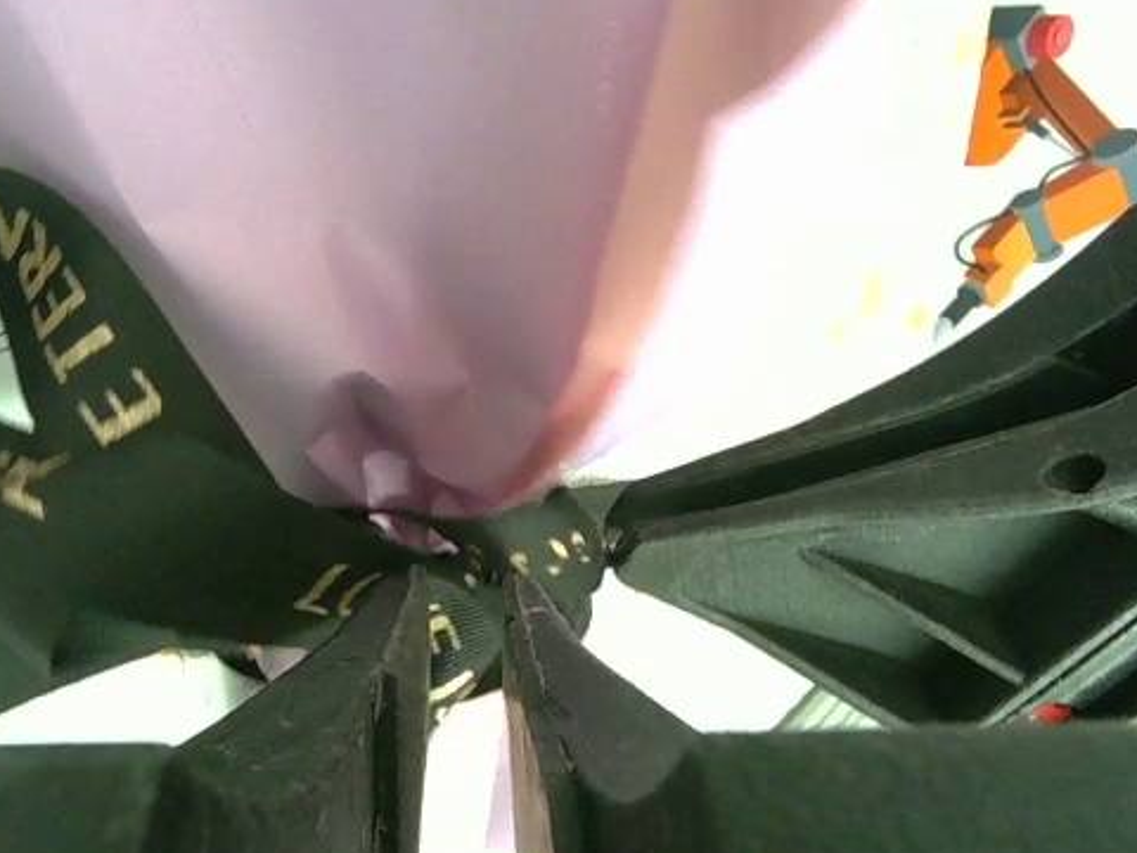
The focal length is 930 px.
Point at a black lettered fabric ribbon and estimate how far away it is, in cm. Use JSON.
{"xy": [119, 529], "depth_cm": 13.3}
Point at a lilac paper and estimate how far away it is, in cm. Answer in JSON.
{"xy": [387, 138], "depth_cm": 13.2}
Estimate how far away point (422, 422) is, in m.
0.162
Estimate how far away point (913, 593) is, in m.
0.178
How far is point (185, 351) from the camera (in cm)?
13.3
